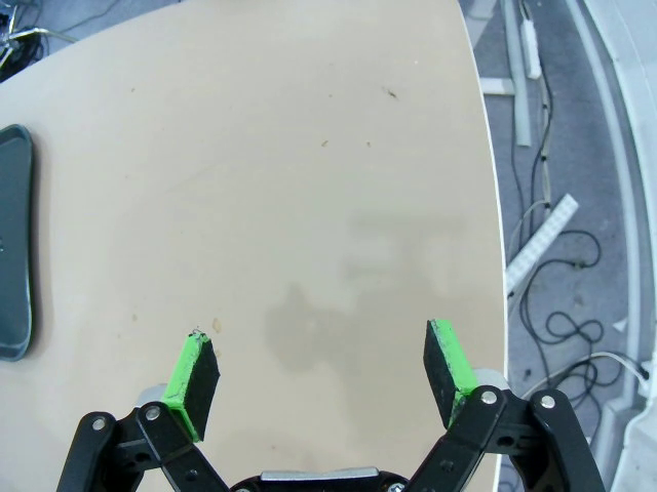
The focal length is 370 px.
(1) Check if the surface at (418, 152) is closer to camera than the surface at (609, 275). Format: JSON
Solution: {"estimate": true}
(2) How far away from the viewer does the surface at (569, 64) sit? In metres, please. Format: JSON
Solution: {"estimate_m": 0.977}
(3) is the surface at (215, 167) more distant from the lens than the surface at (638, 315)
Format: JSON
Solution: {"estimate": false}
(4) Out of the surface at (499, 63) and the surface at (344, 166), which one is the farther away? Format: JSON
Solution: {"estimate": "surface at (499, 63)"}
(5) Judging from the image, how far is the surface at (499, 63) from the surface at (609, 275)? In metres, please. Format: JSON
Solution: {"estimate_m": 0.776}
